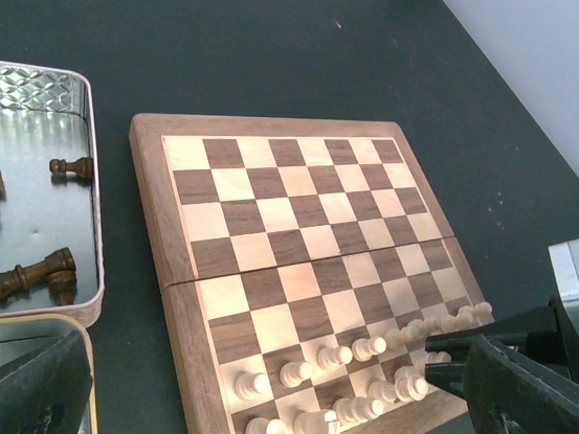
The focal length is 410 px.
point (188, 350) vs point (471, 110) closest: Point (188, 350).
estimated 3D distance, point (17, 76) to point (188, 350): 22 cm.
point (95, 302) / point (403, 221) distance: 28 cm.
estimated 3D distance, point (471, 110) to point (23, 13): 56 cm.
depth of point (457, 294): 38 cm.
